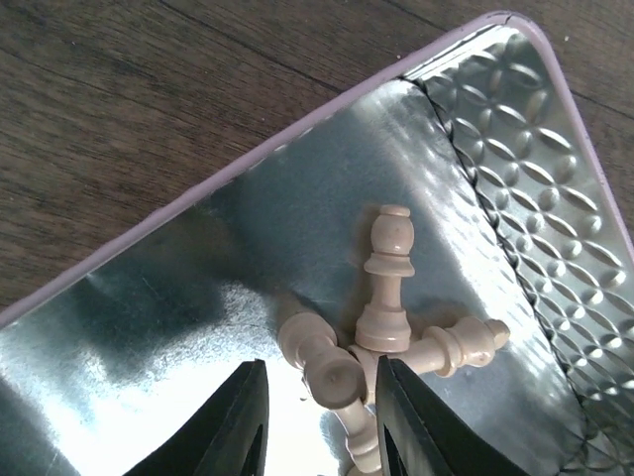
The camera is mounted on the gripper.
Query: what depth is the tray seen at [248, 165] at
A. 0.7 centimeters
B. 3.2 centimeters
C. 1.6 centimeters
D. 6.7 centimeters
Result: D. 6.7 centimeters
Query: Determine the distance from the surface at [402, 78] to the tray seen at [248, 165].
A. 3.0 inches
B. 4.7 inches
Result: A. 3.0 inches
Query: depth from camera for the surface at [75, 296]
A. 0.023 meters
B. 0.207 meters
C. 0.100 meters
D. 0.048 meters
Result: C. 0.100 meters
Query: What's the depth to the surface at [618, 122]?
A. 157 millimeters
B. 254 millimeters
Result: A. 157 millimeters
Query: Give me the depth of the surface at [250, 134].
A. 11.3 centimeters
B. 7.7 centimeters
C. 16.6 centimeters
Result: A. 11.3 centimeters
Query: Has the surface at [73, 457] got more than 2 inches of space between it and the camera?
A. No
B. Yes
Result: B. Yes
